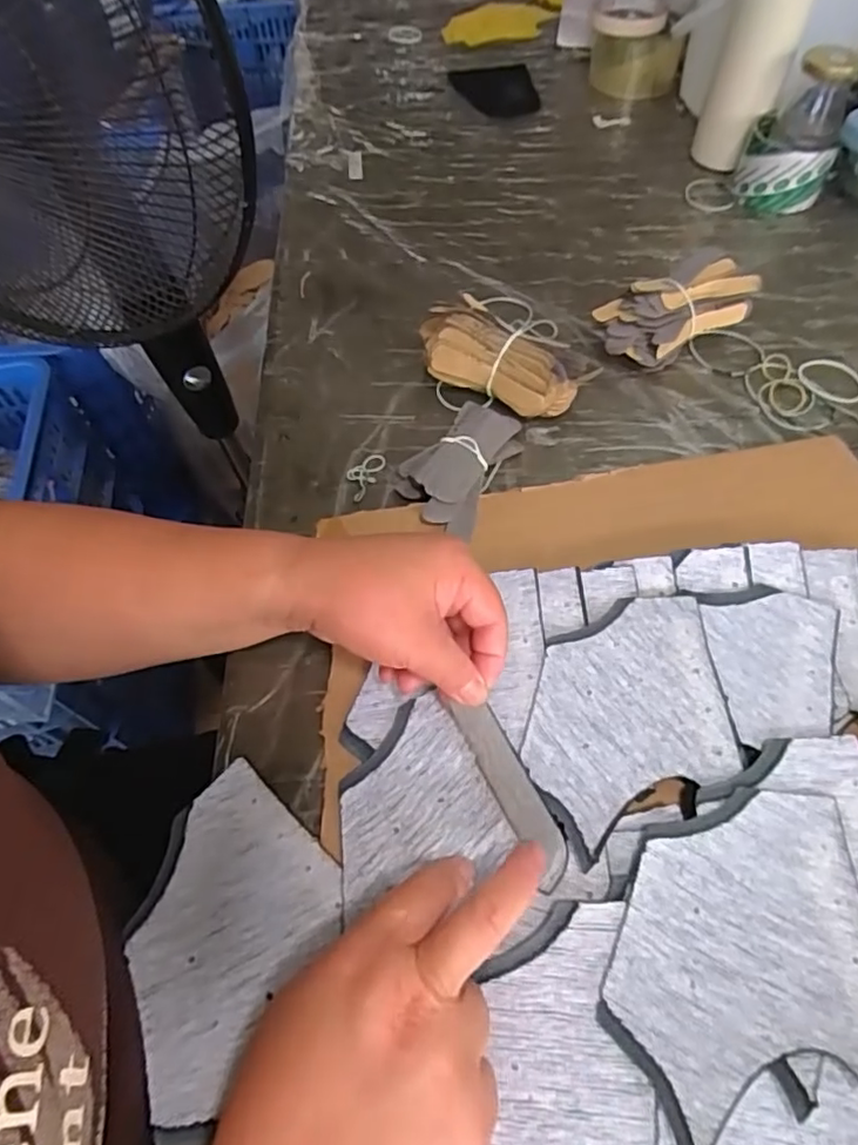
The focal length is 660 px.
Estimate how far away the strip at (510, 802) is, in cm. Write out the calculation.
Edges: (447, 701), (554, 887)
Actual span ≈ 10.6 cm
Span in pixels = √((554 − 447)² + (887 − 701)²) = 215 px
Distance = focal length × actual span ÷ span in pixels = 660 × 10.6 ÷ 215 = 32.5 cm
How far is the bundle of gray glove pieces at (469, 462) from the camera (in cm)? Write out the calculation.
Edges: (486, 403), (429, 525)
Actual span ≈ 9.2 cm
Span in pixels = √((486 − 429)² + (525 − 403)²) = 135 px
Distance = focal length × actual span ÷ span in pixels = 660 × 9.2 ÷ 135 = 45.0 cm
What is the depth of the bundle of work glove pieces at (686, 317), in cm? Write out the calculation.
Edges: (608, 354), (755, 273)
Actual span ≈ 13.3 cm
Span in pixels = √((755 − 608)² + (354 − 273)²) = 168 px
Distance = focal length × actual span ÷ span in pixels = 660 × 13.3 ÷ 168 = 52.2 cm
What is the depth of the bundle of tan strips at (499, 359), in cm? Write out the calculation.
Edges: (423, 322), (568, 409)
Actual span ≈ 12.5 cm
Span in pixels = √((568 − 423)² + (409 − 322)²) = 169 px
Distance = focal length × actual span ÷ span in pixels = 660 × 12.5 ÷ 169 = 48.8 cm
